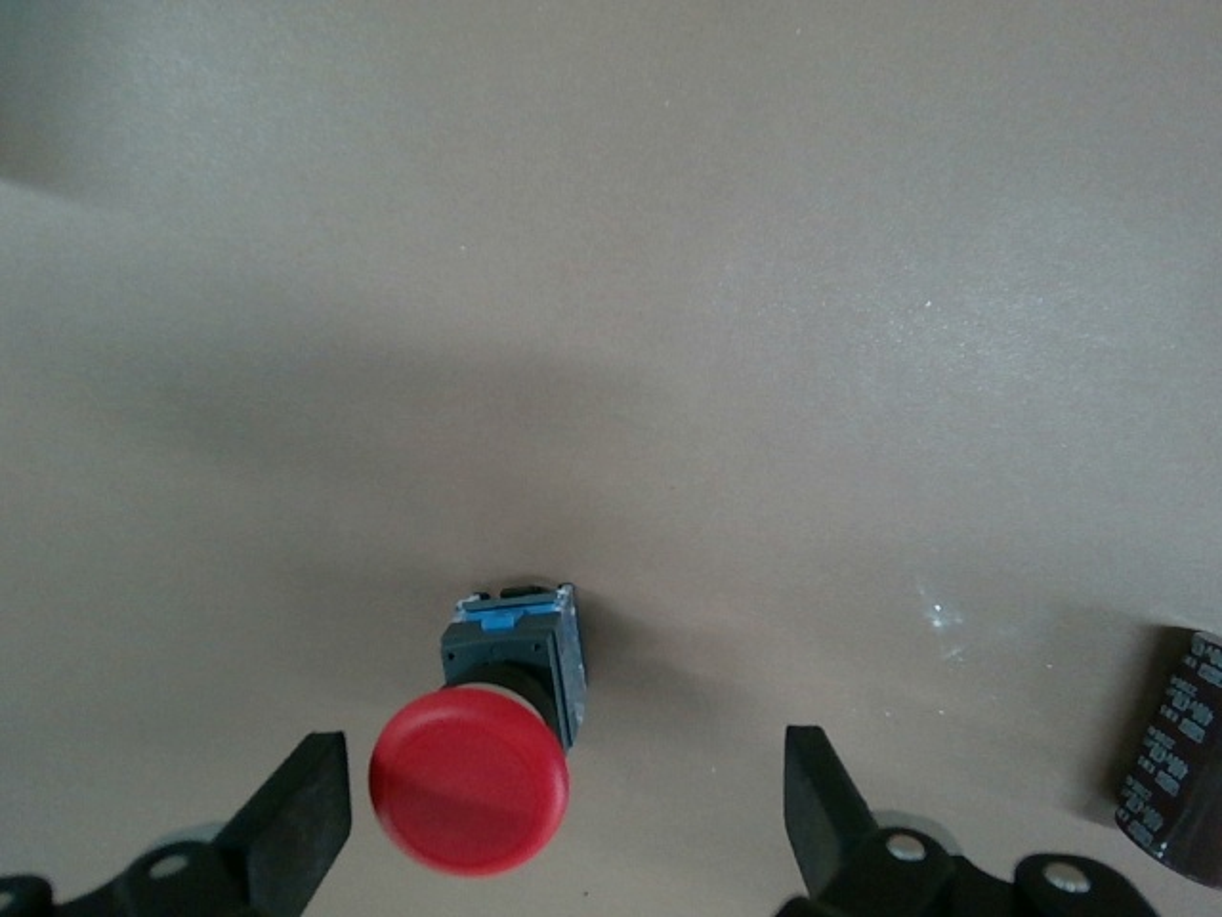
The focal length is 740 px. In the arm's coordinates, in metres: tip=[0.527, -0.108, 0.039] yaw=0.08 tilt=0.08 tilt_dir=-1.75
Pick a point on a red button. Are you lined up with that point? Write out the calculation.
Red button: at (468, 780)
Spot straight below the gripper: (570, 746)
Gap right in the image: about -0.018 m
Gap up in the image: about 0.006 m, after correcting for the viewing angle (in raw pixels, the point is below the landing spot)
Image right, in the arm's axes = (cos(yaw), sin(yaw)) = (cos(0.08), sin(0.08)) = (0.997, 0.080)
Image up, in the arm's axes = (-sin(yaw), cos(yaw)) = (-0.080, 0.997)
Move = gap right * image right + gap up * image up = -0.018 * (0.997, 0.080) + 0.006 * (-0.080, 0.997) = (-0.018, 0.005) m
Goal = tip + move = (0.527, -0.108) + (-0.018, 0.005) = (0.509, -0.103) m
Distance to move = sqrt((-0.018)^2 + 0.005^2) = 0.019 m
Lined up (within 0.02 m)? 0.019 < 0.02, so yes
